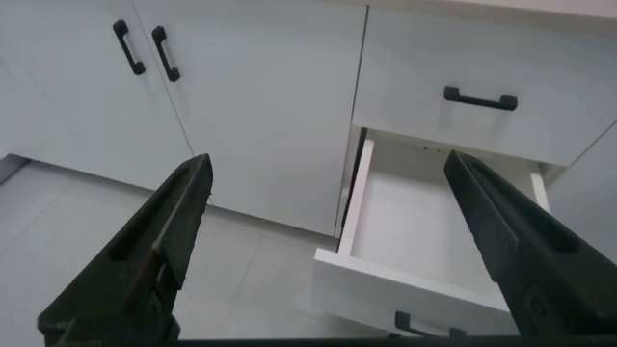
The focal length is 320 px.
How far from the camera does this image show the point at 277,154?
0.727 metres

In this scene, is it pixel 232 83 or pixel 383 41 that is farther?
pixel 232 83

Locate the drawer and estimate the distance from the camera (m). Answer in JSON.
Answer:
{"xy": [423, 231], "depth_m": 0.656}

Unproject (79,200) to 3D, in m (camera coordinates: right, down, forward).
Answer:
(-0.828, 0.087, 1.153)

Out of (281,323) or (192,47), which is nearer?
(192,47)

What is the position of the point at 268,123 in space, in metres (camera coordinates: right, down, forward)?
(-0.076, -0.110, 0.659)

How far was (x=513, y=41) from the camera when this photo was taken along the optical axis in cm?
41.3

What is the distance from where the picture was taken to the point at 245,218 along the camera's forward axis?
1.113 m

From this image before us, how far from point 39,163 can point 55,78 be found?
0.716m

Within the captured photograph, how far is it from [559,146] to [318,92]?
41.3cm

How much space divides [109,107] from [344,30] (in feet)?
2.011

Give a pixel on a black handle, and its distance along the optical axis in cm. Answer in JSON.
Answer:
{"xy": [479, 98], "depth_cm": 47.0}

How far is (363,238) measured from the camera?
643 mm

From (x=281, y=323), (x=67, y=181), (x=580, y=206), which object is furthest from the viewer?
(x=67, y=181)

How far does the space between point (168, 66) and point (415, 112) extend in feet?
1.498

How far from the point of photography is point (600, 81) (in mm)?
419

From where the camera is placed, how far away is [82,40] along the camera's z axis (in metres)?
0.628

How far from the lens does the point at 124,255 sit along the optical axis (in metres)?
0.081

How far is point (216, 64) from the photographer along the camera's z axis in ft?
1.903
